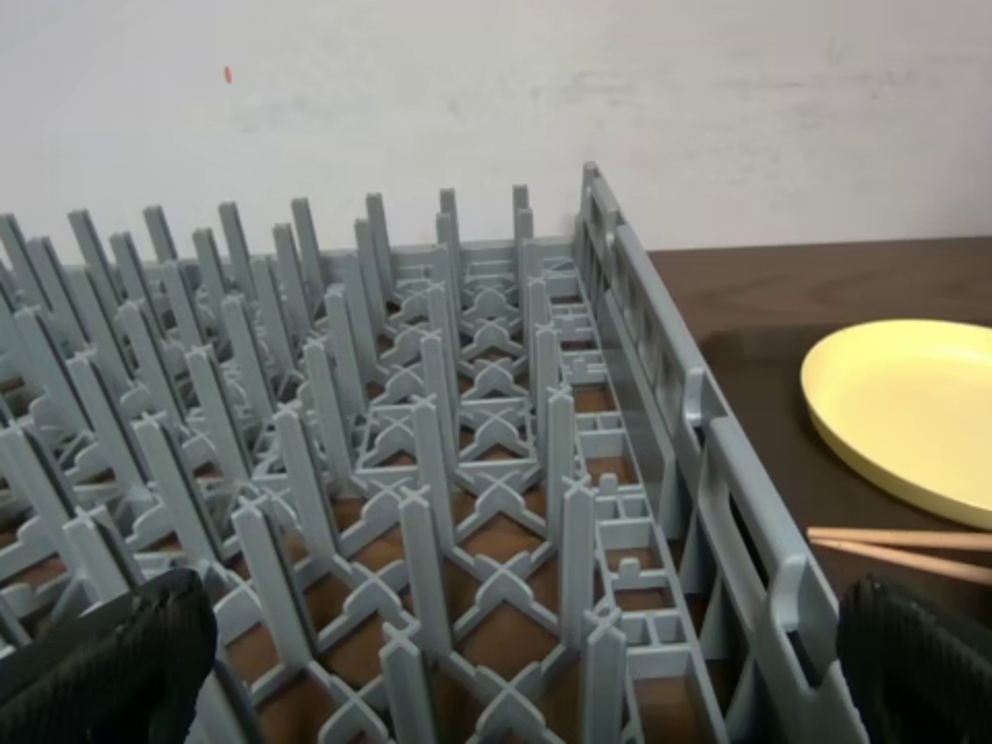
Should the end effector go left or right so it's aligned with the dish rack at pixel (215, 463)?

left

fingertips—the yellow plate at pixel (982, 422) distance?

385 mm

Would you say the brown tray at pixel (753, 354) is left or right of the gripper?

right

what's the forward distance to the dish rack at pixel (215, 463) from the fingertips along the approach axis

236 mm

